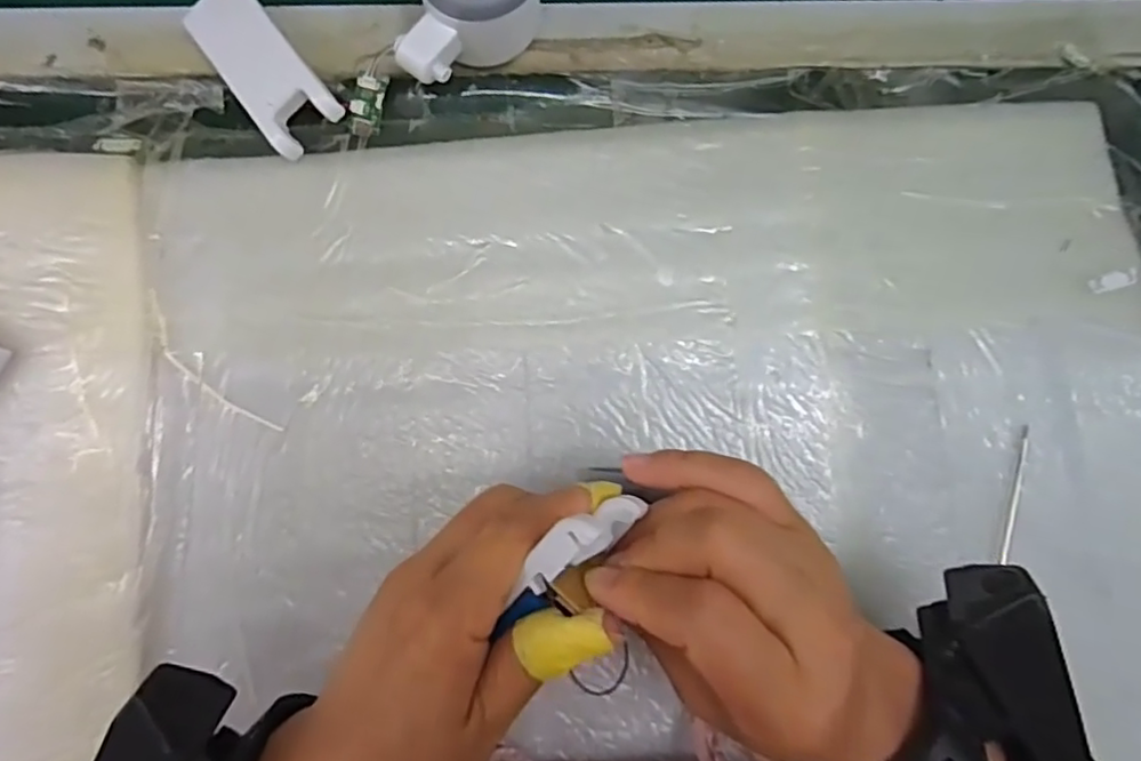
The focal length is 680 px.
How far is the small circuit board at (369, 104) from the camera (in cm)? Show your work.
Edges: (373, 72), (358, 143)
Physical span ≈ 3.7 cm
Span in pixels = √((373 - 358)² + (143 - 72)²) = 73 px
Depth = focal length · physical span / span in pixels = 680 · 3.7 / 73 = 34.5 cm
